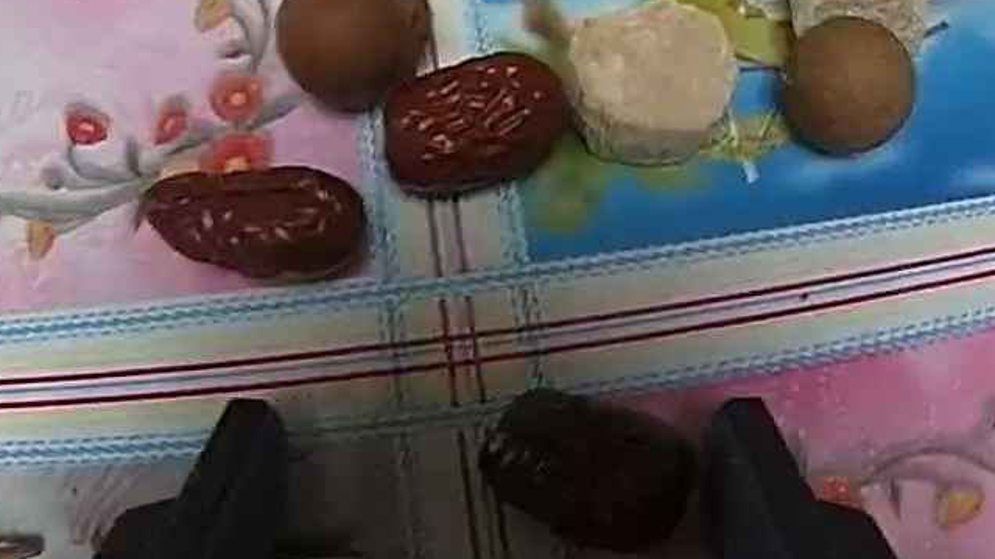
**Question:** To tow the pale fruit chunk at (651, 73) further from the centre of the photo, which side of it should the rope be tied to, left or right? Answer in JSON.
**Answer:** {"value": "right"}

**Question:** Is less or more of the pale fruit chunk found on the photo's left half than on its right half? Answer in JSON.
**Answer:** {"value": "less"}

